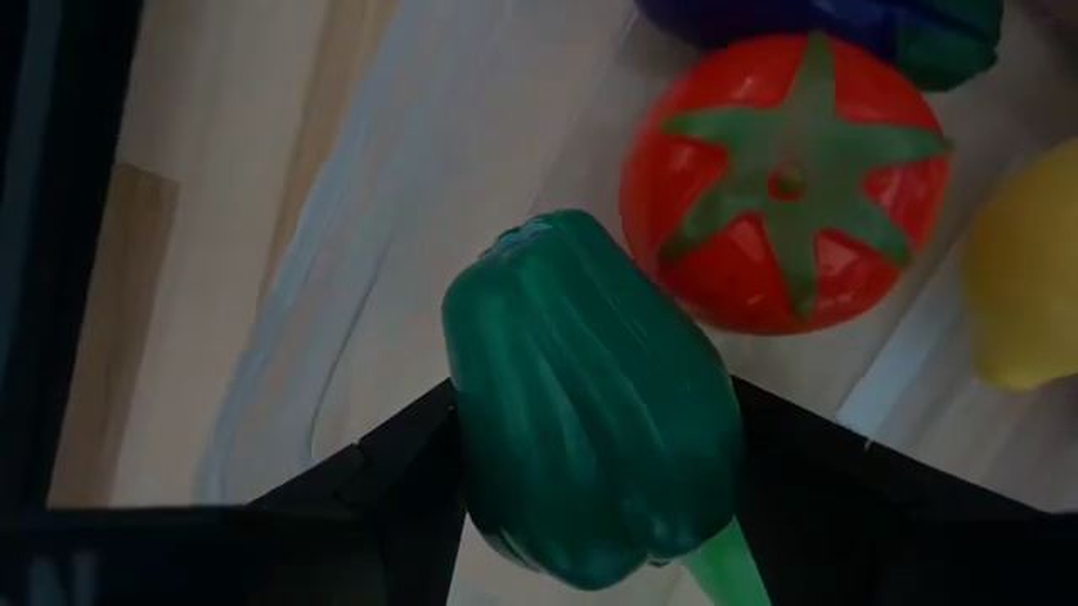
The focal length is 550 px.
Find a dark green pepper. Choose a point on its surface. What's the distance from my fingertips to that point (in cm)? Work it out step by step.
Where the fingertips would meet: at (593, 404), depth ≈ 11.0 cm
Dark green pepper: at (600, 418), depth ≈ 6.9 cm
Ahead = object depth - fingertip depth = 6.9 - 11.0 = -4.1 cm
Right of the fingertips ≈ -0.3 cm
Down from the fingertips ≈ -0.5 cm
Distance = √(ahead² + right² + down²) = √((-4.1)² + (-0.3)² + (-0.5)²) = 4.1 cm
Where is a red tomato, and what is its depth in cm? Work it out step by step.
Position in the image: (784, 177)
Edges: (665, 95), (900, 271)
Span in pixels = √((900 - 665)² + (271 - 95)²) = 294 px
True span ≈ 4.9 cm
Distance from the camera = focal length · true span / span in pixels = 550 · 4.9 / 294 = 9.2 cm
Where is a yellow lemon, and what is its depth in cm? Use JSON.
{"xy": [1019, 260], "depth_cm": 10.6}
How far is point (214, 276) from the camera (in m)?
0.135
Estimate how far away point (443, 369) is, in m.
0.142
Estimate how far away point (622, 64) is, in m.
0.124
